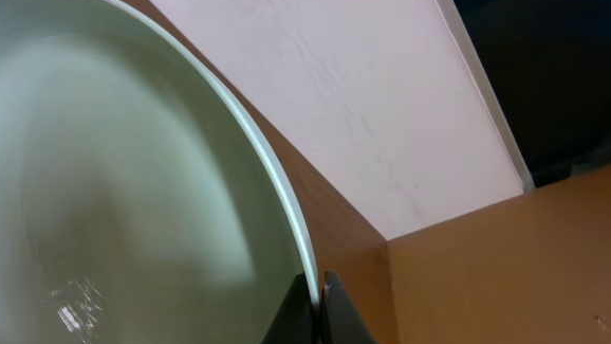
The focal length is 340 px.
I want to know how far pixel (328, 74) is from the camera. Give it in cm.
62.3

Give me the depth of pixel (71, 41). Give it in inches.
4.5

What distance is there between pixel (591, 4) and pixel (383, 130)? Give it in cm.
41.0

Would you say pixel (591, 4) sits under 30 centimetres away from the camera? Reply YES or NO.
NO

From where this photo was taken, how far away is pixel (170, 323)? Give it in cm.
13.5

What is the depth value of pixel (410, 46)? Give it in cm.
58.6

